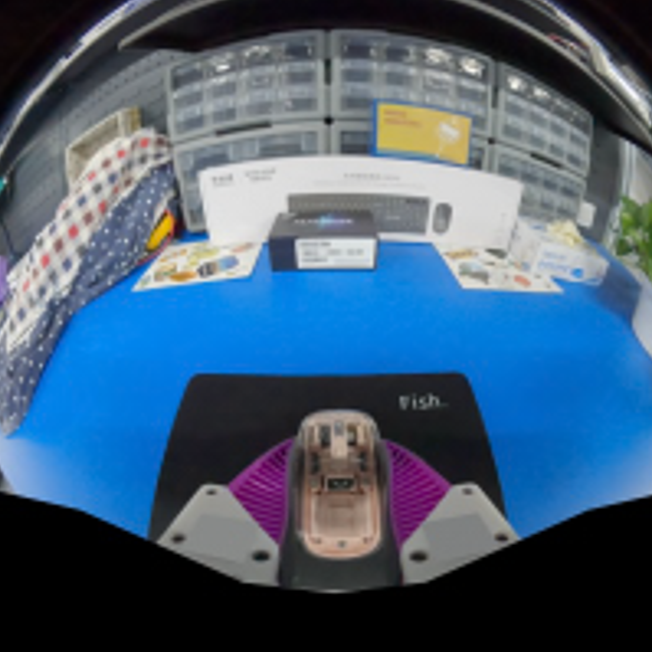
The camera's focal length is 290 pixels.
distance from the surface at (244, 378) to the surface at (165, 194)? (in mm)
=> Roughly 417mm.
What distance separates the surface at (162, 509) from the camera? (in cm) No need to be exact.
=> Roughly 15cm.
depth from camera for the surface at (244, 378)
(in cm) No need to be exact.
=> Roughly 25cm.
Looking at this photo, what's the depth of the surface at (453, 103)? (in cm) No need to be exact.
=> Somewhere near 33cm.
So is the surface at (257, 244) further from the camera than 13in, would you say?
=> Yes.
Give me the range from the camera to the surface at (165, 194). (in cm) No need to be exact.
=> Maybe 44cm.
